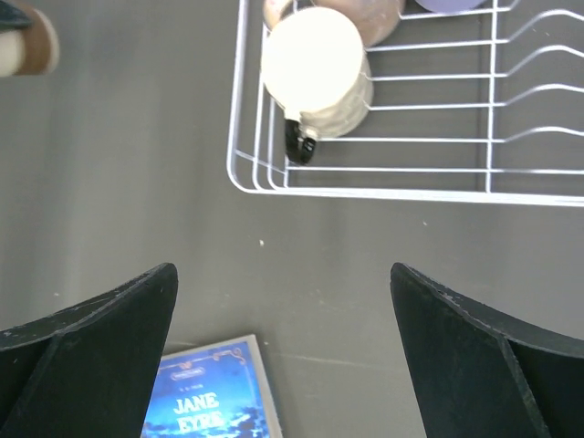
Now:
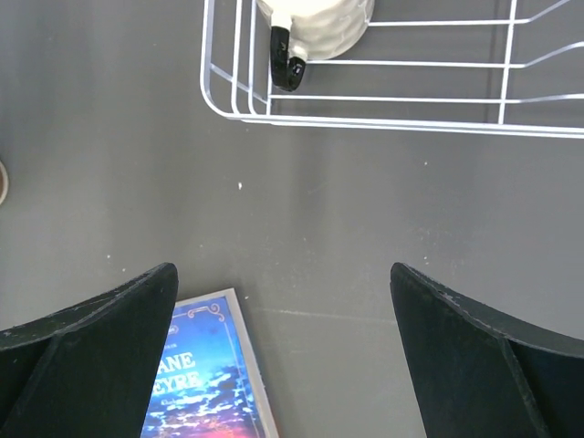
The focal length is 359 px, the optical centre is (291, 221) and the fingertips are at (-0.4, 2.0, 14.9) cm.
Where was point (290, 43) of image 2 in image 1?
[302, 128]
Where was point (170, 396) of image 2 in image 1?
[194, 434]
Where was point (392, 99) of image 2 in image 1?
[394, 169]
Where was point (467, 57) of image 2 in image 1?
[456, 134]
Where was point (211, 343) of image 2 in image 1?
[233, 385]
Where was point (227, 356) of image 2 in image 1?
[247, 397]
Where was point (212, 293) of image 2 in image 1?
[235, 338]
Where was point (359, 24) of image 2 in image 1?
[359, 110]
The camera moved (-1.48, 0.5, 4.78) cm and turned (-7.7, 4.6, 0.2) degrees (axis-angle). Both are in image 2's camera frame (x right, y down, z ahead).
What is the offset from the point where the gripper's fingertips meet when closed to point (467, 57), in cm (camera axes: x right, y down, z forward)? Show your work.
Match in image 1: (456, 134)
Lens distortion: small
With the camera's turn undone = (456, 134) rotated by (7.7, -4.6, -0.2) degrees = (428, 84)
Parallax in x = 428 - 467 = -39 px
Pixels from centre = 428 - 291 = 137 px
Depth = (focal length * move right - pixels from centre * move ahead) / parallax = (359 * (-1.48) - 137 * 4.78) / (-39) = (-531.32 - 654.86) / (-39) = -1186.18 / (-39) = 30.4 cm
Right of the camera: about 15.2 cm
Down from the camera: about -14.1 cm
From the fingertips = (right, down, depth) - fingertips = (15.2, -14.1, 30.4) - (-0.4, 2.0, 14.9) = (15.6, -16.1, 15.5) cm
Between the fingers? no
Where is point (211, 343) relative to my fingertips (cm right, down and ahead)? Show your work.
Match in image 1: (233, 385)
Lens distortion: small
With the camera's turn undone = (233, 385) rotated by (7.7, -4.6, -0.2) degrees = (207, 332)
Parallax in y = 332 - 343 = -11 px
Pixels from centre = 332 - 221 = 111 px
Depth = (focal length * move down - pixels from centre * move ahead) / parallax = (359 * 0.5 - 111 * 4.78) / (-11) = (179.5 - 530.58) / (-11) = -351.08 / (-11) = 31.9 cm
Right of the camera = (x - centre x) * depth / focal length = (211 - 291) * 31.9 / 359 = -7.1 cm
Down from the camera = (y - centre y) * depth / focal length = (343 - 221) * 31.9 / 359 = 10.8 cm
From the fingertips = (right, down, depth) - fingertips = (-7.1, 10.8, 31.9) - (-0.4, 2.0, 14.9) = (-6.7, 8.8, 17.0) cm
Between the fingers? no
